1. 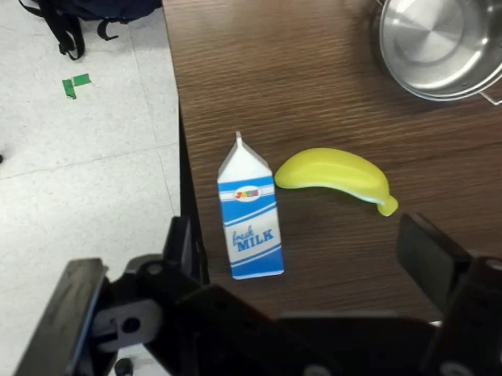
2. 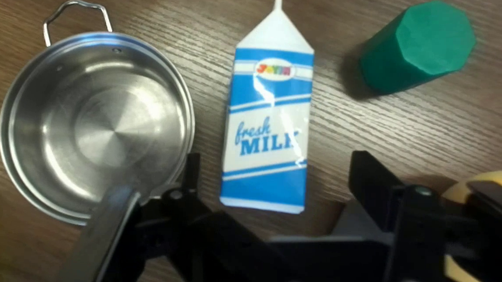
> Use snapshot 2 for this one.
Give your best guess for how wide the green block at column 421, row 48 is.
3.8 cm
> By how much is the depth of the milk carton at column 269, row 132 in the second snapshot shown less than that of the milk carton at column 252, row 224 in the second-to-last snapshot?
13.9 cm
